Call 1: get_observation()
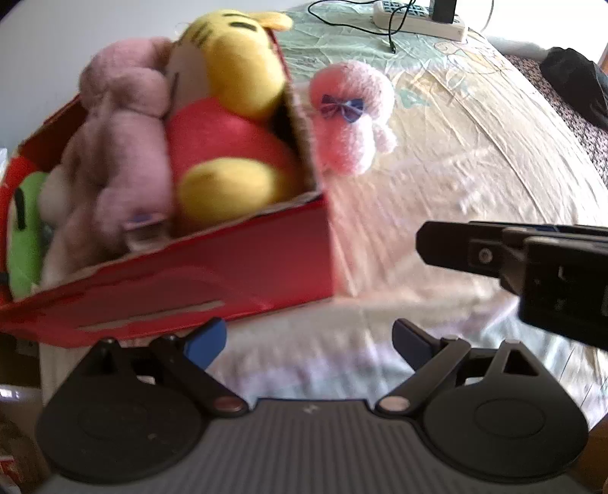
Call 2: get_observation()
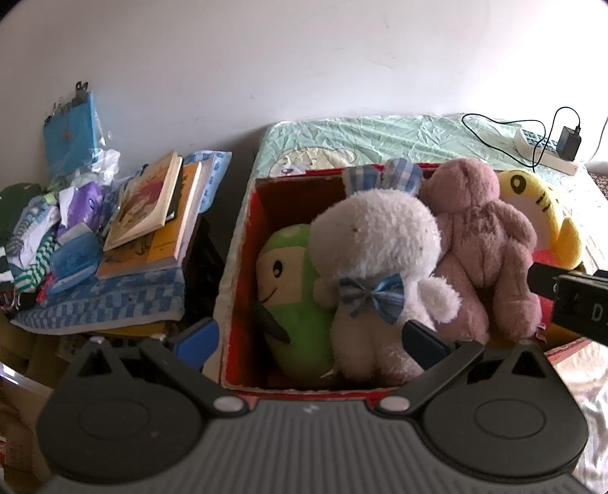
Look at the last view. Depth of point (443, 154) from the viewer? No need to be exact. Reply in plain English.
0.46 m.
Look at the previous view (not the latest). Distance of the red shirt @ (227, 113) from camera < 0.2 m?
yes
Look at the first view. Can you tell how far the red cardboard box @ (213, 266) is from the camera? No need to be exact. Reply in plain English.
It's 0.11 m away.
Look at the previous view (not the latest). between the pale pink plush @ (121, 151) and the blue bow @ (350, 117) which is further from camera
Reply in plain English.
The blue bow is deeper.
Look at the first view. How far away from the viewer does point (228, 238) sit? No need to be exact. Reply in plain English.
Looks like 0.09 m.
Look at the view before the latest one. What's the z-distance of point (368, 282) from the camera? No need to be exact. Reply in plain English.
0.21 m or so.
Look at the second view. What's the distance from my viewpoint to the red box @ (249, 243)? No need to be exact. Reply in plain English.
0.22 m or so.
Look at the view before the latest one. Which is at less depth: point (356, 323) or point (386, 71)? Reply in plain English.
Pretty sure it's point (356, 323).
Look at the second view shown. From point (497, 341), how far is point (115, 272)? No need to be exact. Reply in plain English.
About 0.51 m apart.
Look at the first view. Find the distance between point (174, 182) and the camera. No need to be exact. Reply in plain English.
Roughly 0.12 m from the viewpoint.
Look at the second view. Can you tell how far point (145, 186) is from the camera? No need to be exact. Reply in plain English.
About 0.45 m from the camera.
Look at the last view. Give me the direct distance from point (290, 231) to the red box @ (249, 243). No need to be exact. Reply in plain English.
0.03 m or so.
